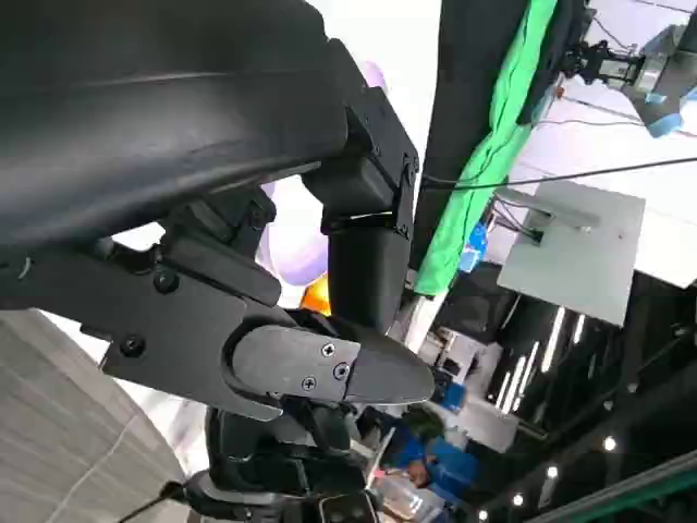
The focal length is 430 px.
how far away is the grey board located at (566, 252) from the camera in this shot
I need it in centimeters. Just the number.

127.7

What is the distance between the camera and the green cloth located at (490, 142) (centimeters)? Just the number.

67.1

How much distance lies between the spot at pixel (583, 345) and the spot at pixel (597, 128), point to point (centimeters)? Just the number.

320.7

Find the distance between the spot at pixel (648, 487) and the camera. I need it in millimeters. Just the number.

2834

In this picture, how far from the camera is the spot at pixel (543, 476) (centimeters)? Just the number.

406.0

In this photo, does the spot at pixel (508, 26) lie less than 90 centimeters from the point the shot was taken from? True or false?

True.

